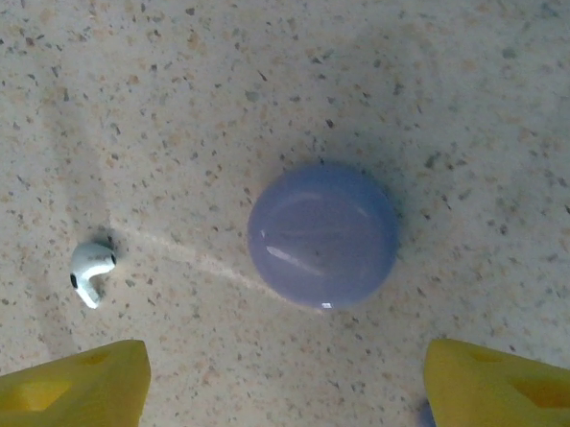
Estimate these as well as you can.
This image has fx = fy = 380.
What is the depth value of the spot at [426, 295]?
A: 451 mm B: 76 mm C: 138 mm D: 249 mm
C: 138 mm
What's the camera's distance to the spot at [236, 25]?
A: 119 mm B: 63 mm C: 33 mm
A: 119 mm
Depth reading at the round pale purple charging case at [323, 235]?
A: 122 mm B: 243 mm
A: 122 mm
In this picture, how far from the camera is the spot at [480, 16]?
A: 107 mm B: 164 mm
A: 107 mm
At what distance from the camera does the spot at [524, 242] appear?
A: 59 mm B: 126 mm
B: 126 mm
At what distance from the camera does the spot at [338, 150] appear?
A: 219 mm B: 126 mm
B: 126 mm
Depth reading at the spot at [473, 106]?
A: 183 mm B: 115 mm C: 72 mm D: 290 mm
B: 115 mm
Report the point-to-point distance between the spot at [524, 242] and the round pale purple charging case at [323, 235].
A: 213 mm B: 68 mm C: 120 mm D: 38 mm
B: 68 mm
